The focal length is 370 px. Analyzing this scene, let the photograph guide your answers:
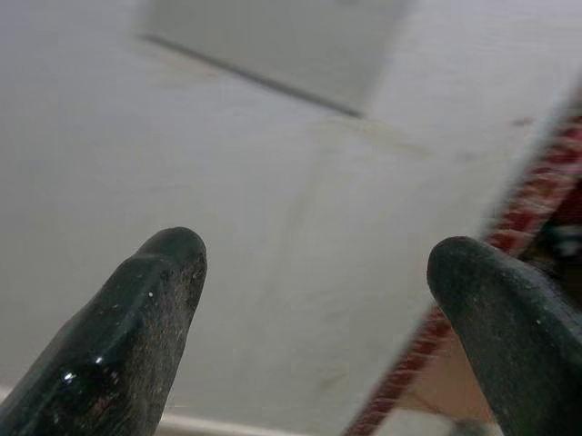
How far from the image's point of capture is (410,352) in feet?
2.47

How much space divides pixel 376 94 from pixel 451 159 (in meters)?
0.16

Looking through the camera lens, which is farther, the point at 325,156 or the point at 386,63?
the point at 325,156

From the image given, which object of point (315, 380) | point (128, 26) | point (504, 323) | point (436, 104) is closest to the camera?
point (504, 323)

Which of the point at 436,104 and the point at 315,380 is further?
the point at 315,380

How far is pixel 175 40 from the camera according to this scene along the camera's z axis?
1.442 feet

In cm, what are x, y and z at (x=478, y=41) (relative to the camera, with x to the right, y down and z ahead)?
(23.0, -22.1, 45.8)

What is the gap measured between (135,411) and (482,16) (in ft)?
1.75

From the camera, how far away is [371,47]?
453 mm

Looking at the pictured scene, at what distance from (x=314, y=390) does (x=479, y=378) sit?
85.1cm

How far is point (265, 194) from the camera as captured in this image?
1.841 ft

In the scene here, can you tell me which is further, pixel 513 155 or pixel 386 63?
pixel 513 155

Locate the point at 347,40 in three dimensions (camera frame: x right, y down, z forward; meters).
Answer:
(0.064, -0.216, 0.447)

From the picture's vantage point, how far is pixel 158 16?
0.43m

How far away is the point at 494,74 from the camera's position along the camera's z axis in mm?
481

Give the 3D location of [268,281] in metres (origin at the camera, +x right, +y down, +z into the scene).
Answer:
(-0.048, 0.114, 0.659)

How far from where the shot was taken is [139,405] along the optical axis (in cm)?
6.4

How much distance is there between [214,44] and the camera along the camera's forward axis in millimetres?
444

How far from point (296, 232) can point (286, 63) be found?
0.861 ft

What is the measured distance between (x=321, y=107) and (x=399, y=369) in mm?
583

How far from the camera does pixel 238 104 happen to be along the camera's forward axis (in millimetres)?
484

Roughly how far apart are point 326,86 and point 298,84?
0.116 ft

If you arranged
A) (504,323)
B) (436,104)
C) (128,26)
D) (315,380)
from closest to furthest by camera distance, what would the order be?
(504,323) → (128,26) → (436,104) → (315,380)
